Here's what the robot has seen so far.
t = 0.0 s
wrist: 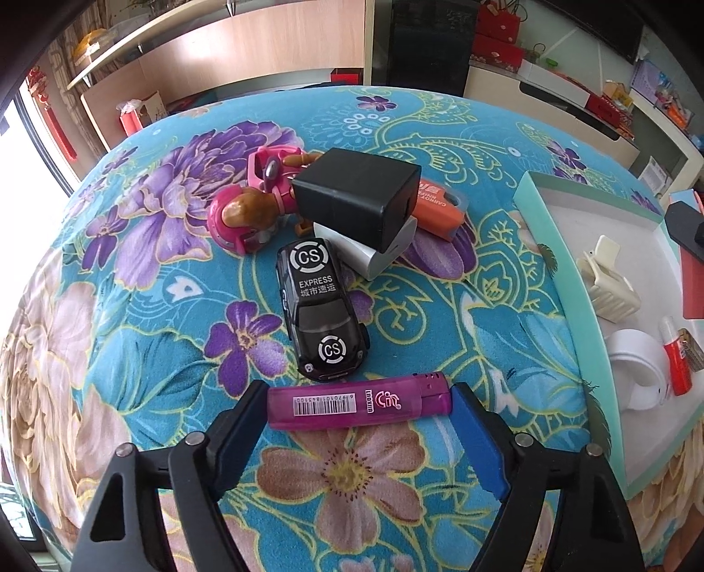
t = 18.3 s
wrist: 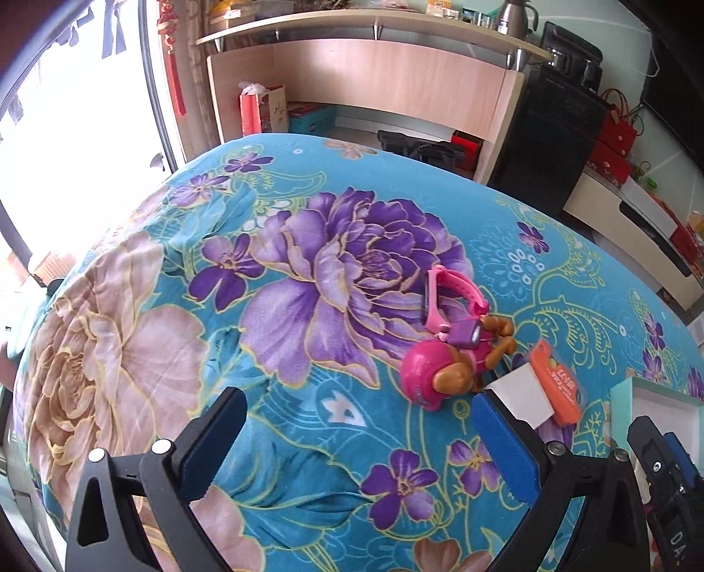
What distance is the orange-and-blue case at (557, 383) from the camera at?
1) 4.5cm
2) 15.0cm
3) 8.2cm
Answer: 2
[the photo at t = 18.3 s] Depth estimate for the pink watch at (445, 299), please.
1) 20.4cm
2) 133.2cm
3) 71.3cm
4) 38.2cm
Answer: 1
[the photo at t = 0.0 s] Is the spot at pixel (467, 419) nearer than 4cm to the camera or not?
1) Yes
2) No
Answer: 2
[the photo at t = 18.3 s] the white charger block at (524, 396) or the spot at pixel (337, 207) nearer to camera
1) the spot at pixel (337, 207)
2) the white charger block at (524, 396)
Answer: 2
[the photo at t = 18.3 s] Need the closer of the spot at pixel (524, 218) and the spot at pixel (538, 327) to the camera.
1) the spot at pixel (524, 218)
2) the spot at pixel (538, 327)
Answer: 2
